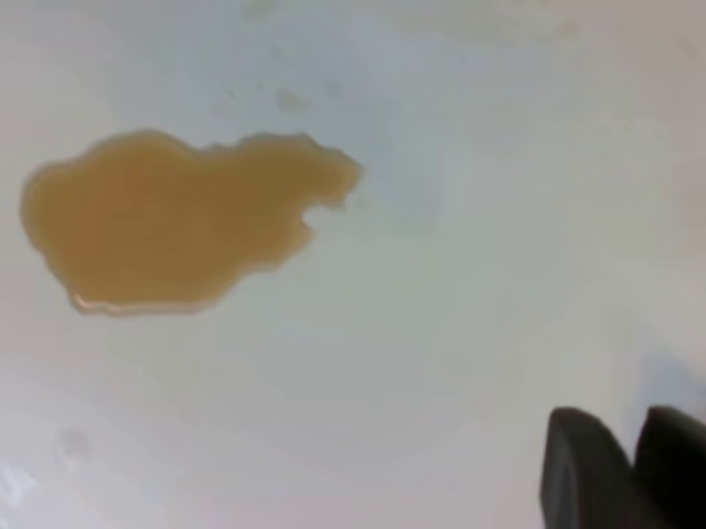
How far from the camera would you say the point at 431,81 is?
20.2cm

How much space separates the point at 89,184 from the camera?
22.2 centimetres

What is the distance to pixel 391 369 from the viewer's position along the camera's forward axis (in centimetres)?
20.7

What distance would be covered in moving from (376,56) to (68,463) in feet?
0.546

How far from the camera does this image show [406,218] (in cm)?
20.4

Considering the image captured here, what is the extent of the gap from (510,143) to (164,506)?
15.9 centimetres

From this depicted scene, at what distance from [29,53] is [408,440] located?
6.96 inches

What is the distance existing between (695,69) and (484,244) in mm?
75

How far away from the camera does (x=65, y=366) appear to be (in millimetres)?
226

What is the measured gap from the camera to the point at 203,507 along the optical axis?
8.66 inches

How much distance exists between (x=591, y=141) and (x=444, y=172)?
0.139 feet

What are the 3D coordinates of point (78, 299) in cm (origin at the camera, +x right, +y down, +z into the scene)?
(-8.7, 0.5, 22.4)

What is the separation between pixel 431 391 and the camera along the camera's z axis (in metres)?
0.205

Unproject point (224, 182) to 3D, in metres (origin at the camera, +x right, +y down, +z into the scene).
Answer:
(-0.037, -0.032, 0.213)

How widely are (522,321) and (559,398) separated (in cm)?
2.5

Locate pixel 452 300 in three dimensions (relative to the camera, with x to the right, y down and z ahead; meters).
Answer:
(0.034, 0.005, 0.203)

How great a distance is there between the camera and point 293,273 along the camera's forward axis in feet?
0.692

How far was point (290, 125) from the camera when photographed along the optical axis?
209 mm
